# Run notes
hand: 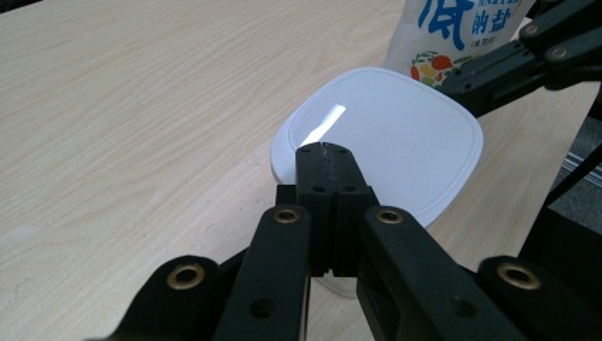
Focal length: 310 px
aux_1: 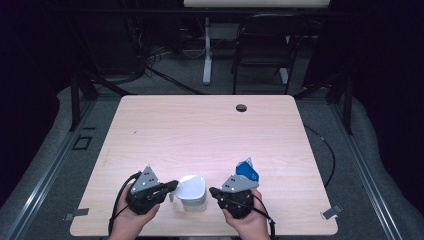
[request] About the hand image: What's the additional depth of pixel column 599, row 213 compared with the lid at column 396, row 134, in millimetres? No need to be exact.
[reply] 910
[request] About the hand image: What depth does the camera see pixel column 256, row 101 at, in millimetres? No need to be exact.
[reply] 307
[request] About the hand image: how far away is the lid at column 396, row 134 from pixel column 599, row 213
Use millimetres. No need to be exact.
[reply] 1339
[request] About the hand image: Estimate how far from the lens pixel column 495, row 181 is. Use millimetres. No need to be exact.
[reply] 264
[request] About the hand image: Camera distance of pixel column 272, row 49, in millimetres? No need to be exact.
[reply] 359
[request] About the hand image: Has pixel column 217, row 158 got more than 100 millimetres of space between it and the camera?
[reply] yes
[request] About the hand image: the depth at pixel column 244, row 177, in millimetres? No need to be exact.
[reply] 255
